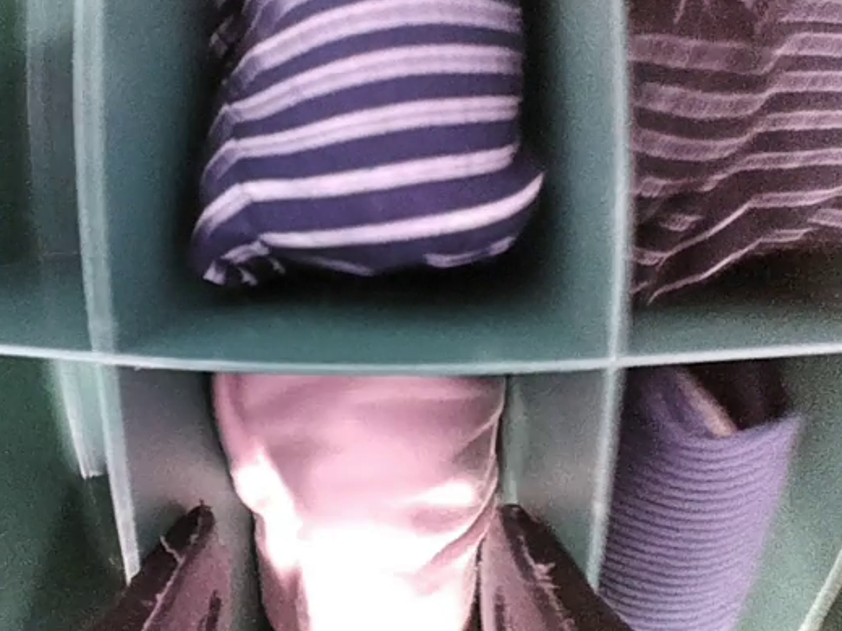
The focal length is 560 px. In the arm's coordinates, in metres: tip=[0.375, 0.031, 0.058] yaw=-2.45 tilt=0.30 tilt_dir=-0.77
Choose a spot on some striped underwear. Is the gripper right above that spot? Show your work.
Striped underwear: pixel (365, 157)
Going straight down, the gripper lands at: (354, 561)
Error right in the image: about 0.002 m
Error up in the image: about 0.070 m
Image right, in the arm's axes = (cos(yaw), sin(yaw)) = (cos(-2.45), sin(-2.45)) = (-0.770, -0.638)
Image up, in the arm's axes = (-sin(yaw), cos(yaw)) = (0.638, -0.770)
Move = error right * image right + error up * image up = 0.002 * (-0.770, -0.638) + 0.070 * (0.638, -0.770) = (0.043, -0.055) m
Goal = tip + move = (0.375, 0.031) + (0.043, -0.055) = (0.418, -0.024) m
Length of the move = sqrt(0.043^2 + (-0.055)^2) = 0.070 m
Lined up (within 0.02 m)? 0.070 >= 0.02, so no
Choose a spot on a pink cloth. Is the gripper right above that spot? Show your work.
Pink cloth: pixel (365, 474)
Going straight down, the gripper lands at: (354, 561)
Error right in the image: about 0.001 m
Error up in the image: about 0.022 m
Image right, in the arm's axes = (cos(yaw), sin(yaw)) = (cos(-2.45), sin(-2.45)) = (-0.770, -0.638)
Image up, in the arm's axes = (-sin(yaw), cos(yaw)) = (0.638, -0.770)
Move = error right * image right + error up * image up = 0.001 * (-0.770, -0.638) + 0.022 * (0.638, -0.770) = (0.013, -0.018) m
Goal = tip + move = (0.375, 0.031) + (0.013, -0.018) = (0.388, 0.013) m
Length of the move = sqrt(0.013^2 + (-0.018)^2) = 0.022 m
Lined up (within 0.02 m)? 0.022 >= 0.02, so no
